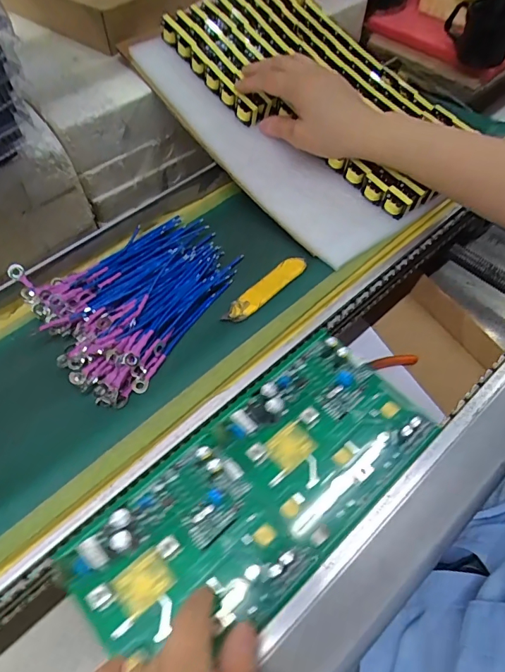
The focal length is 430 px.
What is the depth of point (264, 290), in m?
0.37
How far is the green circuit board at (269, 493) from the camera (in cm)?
30.1
